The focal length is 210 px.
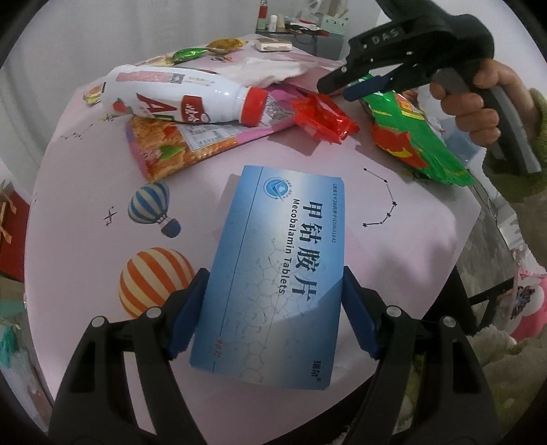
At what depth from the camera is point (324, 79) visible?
0.166m

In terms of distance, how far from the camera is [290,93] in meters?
0.242

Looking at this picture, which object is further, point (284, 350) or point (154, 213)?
point (154, 213)

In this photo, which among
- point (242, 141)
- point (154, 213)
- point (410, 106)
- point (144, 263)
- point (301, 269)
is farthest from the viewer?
point (410, 106)

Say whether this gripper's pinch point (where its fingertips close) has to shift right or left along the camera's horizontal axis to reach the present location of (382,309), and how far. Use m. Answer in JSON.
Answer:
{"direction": "right", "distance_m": 0.046}

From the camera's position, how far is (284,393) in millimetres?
99

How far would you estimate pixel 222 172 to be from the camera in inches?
6.94

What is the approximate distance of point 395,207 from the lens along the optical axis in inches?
7.08

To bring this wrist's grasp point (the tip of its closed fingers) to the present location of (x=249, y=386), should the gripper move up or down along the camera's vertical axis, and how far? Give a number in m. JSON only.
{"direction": "down", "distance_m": 0.070}

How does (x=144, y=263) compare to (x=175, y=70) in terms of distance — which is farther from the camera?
(x=175, y=70)

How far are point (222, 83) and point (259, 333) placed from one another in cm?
20.1

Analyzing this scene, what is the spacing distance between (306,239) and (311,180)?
43 mm

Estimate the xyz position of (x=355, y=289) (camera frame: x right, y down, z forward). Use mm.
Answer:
(39, 34, 91)

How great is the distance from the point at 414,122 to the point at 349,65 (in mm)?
192

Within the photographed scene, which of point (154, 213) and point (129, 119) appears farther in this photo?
point (129, 119)

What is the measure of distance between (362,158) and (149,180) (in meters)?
0.210

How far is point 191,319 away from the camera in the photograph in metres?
0.082

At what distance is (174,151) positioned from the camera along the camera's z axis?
16.7 cm

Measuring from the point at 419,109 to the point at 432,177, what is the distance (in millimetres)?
1517

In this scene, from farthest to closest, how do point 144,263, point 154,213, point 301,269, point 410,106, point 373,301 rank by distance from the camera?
point 410,106 > point 154,213 > point 144,263 > point 301,269 > point 373,301

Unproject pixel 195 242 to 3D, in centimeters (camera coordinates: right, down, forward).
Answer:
(-5.6, 1.7, 14.3)

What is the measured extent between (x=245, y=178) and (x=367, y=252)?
0.354 feet

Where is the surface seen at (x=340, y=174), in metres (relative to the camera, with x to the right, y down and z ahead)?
(0.063, -0.041, 0.190)

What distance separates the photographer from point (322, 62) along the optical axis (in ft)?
0.725

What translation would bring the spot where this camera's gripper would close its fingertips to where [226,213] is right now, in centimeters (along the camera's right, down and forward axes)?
(-3.6, -3.8, 2.7)

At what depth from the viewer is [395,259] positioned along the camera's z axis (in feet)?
0.503

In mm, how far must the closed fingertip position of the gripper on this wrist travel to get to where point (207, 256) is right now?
48
